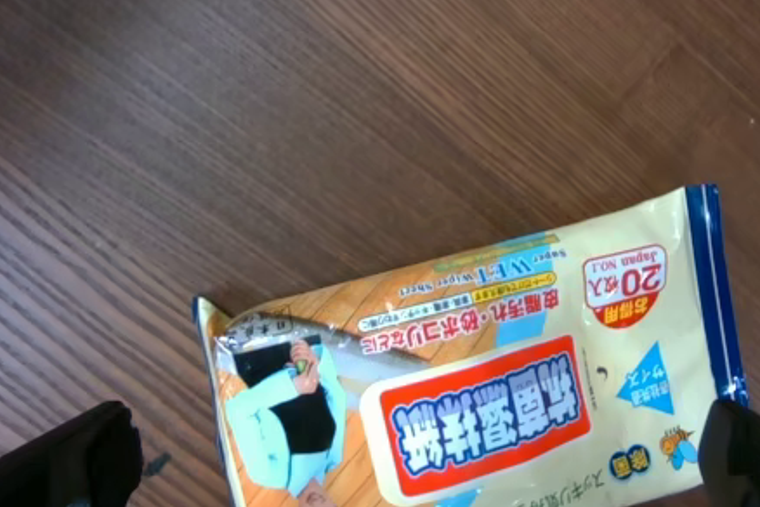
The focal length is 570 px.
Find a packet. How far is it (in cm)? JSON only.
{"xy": [464, 396], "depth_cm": 21.4}
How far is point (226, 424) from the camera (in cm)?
20.9
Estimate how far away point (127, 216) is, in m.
0.22
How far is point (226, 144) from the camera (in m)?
0.23
